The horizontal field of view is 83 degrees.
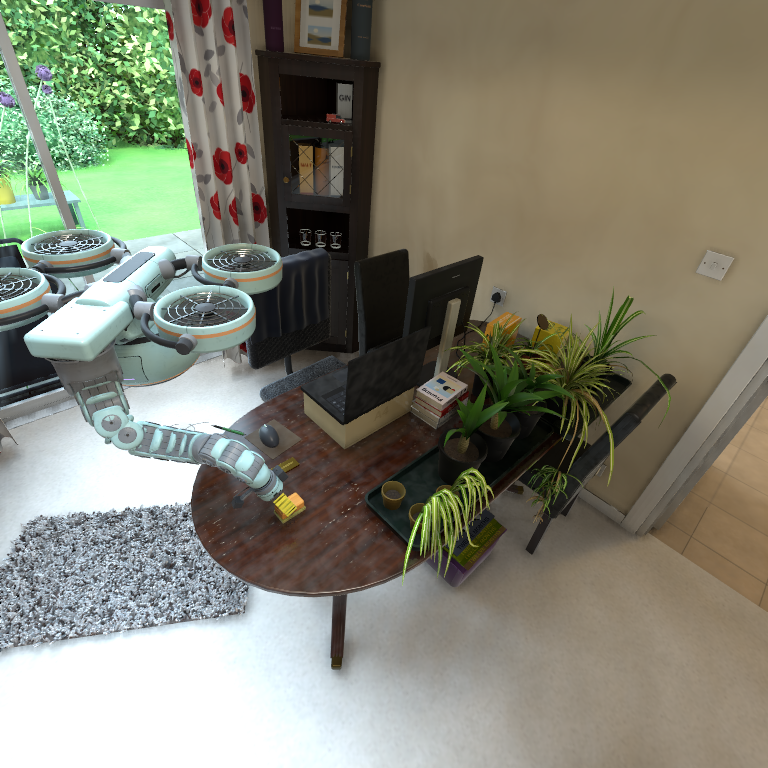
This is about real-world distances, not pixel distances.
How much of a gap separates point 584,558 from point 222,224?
2643mm

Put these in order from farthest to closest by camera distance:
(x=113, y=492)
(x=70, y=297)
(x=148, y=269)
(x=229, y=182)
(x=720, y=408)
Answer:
(x=229, y=182) → (x=113, y=492) → (x=720, y=408) → (x=148, y=269) → (x=70, y=297)

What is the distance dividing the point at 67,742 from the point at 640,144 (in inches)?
111.06

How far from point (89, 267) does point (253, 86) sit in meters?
1.504

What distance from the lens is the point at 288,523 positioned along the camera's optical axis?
123.5 cm

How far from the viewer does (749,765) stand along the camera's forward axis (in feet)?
4.840

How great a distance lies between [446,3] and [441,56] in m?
0.186

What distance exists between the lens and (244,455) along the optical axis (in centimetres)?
104.9

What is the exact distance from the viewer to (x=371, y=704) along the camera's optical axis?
1525mm

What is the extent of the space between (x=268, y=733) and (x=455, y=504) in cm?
107.5

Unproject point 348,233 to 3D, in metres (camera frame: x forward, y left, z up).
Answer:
(2.930, 0.242, 1.027)

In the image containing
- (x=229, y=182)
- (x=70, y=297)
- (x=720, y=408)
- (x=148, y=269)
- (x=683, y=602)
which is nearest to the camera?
(x=70, y=297)

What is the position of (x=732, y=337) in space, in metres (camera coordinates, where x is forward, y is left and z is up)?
(1.583, -1.285, 0.171)

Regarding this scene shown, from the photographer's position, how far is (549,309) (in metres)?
2.073

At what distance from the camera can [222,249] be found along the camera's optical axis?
138.3 cm

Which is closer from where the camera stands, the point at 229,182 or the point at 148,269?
the point at 148,269

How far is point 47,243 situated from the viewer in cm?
136.3

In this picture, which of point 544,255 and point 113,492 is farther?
point 113,492

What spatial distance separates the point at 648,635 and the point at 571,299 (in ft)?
4.824

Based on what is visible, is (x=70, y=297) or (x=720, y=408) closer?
(x=70, y=297)

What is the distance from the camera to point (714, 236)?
151.2 centimetres

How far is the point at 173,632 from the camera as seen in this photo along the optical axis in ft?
5.433

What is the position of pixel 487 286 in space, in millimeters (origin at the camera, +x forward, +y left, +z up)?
(2284, -551, 519)
